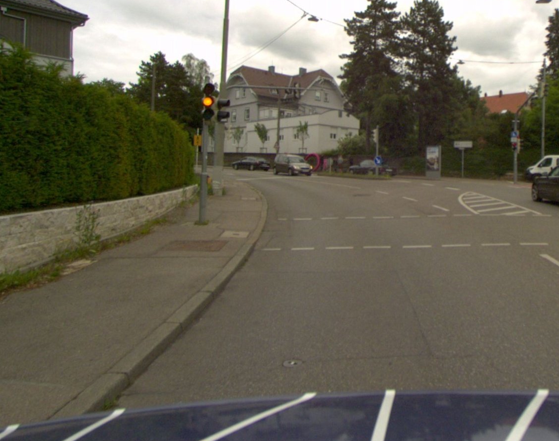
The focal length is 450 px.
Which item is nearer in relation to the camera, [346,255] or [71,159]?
[346,255]

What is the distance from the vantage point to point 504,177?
112 ft

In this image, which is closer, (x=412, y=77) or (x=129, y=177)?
(x=129, y=177)

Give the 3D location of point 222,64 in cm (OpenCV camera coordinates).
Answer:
(-216, -644, 1918)

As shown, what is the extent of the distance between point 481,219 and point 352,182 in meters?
15.0

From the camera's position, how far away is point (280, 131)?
6043 cm

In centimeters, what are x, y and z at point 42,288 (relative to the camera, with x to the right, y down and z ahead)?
(-276, 79, 667)

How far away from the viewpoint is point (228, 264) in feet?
25.2

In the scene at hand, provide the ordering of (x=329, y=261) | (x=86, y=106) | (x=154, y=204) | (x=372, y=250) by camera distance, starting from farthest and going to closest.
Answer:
(x=154, y=204) > (x=86, y=106) > (x=372, y=250) > (x=329, y=261)

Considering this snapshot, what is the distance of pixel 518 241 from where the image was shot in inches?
324

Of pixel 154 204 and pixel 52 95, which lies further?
pixel 154 204

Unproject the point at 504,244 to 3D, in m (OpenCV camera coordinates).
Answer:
(4.35, 0.51, 8.04)

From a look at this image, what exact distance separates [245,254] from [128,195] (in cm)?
410

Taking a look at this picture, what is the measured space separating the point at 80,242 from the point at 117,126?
11.7 ft

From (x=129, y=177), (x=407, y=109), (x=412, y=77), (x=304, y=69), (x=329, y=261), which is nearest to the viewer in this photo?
(x=329, y=261)

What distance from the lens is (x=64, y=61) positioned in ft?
101

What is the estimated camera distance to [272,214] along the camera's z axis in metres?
14.5

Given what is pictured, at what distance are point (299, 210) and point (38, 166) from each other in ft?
28.3

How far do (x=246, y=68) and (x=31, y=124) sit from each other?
213ft

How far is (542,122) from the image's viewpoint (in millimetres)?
32031

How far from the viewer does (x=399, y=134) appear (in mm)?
38936

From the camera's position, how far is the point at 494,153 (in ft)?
113

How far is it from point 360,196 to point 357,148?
25.9 metres
